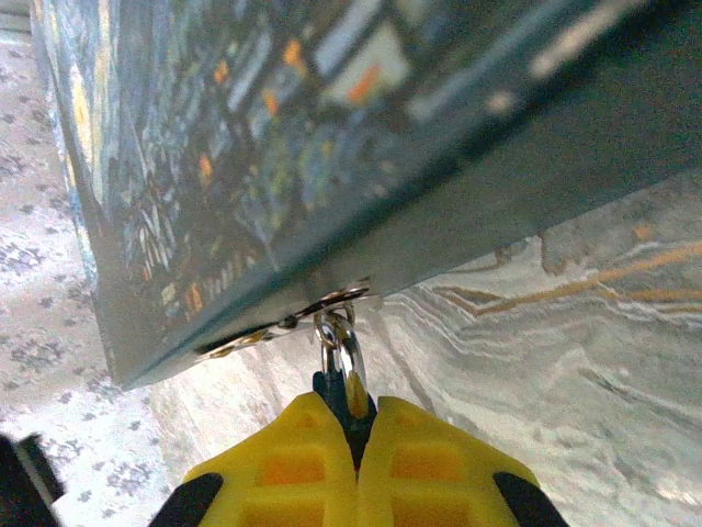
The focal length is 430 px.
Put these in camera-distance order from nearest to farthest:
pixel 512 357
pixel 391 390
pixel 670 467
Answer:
pixel 670 467 → pixel 512 357 → pixel 391 390

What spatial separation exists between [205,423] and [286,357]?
0.551 ft

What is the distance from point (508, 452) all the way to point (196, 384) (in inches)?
10.85

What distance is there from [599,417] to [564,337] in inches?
0.71

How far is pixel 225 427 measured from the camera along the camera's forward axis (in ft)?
0.955

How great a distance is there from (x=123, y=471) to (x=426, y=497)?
577 mm

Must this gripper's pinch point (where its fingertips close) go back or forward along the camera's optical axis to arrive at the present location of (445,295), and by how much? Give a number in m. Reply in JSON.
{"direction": "forward", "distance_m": 0.026}

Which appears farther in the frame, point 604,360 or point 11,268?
point 11,268

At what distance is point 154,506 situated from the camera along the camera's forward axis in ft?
1.694

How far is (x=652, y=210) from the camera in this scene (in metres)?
0.077

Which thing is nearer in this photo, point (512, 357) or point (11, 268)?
point (512, 357)

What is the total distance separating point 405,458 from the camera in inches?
2.81

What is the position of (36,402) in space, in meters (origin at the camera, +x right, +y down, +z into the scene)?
(-0.356, 0.157, 0.477)

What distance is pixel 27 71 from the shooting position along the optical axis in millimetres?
512

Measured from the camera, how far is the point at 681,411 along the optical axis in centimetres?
7.9

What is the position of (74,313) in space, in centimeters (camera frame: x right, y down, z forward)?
(-33.7, 6.1, 51.2)

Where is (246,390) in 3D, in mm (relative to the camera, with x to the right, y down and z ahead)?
(-63, 75, 251)

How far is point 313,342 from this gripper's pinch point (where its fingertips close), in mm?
88

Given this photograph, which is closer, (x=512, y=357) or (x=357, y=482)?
(x=357, y=482)

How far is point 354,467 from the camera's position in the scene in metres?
0.068

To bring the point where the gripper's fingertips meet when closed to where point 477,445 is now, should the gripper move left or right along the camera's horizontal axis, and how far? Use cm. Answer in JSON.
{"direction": "right", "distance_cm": 2.0}

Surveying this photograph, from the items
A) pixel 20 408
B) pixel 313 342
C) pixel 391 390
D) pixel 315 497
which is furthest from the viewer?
pixel 20 408

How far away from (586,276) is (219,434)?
286 millimetres

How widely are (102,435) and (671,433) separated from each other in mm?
584

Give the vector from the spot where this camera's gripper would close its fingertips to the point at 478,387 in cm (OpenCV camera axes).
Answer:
(3.3, -0.2, 2.2)

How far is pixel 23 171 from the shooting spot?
50.1 cm

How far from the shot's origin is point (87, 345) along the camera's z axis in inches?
20.23
